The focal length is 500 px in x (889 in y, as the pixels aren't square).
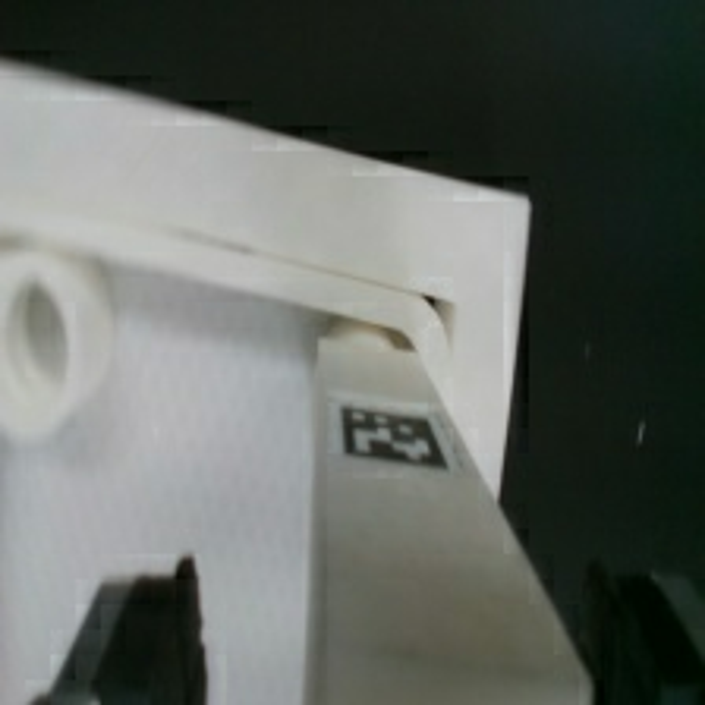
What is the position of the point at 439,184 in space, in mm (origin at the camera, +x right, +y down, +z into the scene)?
(25, -29, 155)

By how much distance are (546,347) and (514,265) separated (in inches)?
1.61

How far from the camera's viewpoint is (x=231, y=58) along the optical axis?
17.1 centimetres

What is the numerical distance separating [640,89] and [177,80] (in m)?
0.165

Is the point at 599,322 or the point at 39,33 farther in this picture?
the point at 599,322

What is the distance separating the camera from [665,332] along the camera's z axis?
192mm

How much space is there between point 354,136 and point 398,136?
0.052 ft

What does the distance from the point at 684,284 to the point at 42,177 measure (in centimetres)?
22.2

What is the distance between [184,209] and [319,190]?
41 mm

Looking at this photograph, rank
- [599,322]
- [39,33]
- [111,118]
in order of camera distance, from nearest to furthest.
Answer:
[111,118], [39,33], [599,322]

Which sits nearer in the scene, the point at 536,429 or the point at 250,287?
the point at 250,287

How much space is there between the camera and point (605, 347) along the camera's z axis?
19.1 cm

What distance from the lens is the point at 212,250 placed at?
0.151 metres

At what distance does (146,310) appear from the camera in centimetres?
17.5

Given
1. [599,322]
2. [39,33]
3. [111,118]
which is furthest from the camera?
[599,322]

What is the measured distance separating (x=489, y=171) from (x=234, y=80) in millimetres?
92

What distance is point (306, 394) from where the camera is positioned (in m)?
0.183

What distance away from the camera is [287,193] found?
152 millimetres

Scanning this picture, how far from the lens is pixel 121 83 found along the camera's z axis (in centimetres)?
16.9

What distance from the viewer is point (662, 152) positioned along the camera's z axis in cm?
18.5

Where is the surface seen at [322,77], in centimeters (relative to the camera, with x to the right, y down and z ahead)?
(-1.2, -5.3, 17.4)

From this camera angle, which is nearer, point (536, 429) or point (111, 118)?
point (111, 118)

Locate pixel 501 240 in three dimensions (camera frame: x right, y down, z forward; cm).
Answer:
(4.6, -1.9, 15.8)
